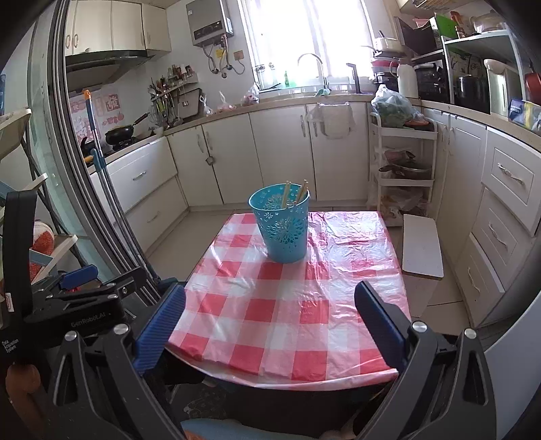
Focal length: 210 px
What depth does the camera see the point at x=249, y=93 at?
Answer: The range from the camera to the point at x=249, y=93 is 55 in.
The point at x=175, y=156 is how far from the camera?
Answer: Measured from the camera, the point at x=175, y=156 is 59 in away.
What's the distance from my viewpoint to the point at x=184, y=385?
Answer: The camera depth at the point at x=184, y=385 is 24 in.
Of the two, the point at x=251, y=300 and the point at x=121, y=139, which is closest to the camera?
Answer: Between the point at x=251, y=300 and the point at x=121, y=139, the one closer to the camera is the point at x=251, y=300.
depth check: the point at x=270, y=108 vs the point at x=142, y=269, which is farther
Answer: In this photo, of the point at x=270, y=108 and the point at x=142, y=269, the more distant one is the point at x=270, y=108.
Distance between the point at x=184, y=385 and the point at x=270, y=108 please
Answer: From the point at x=184, y=385 to the point at x=270, y=108 it is 60 in.
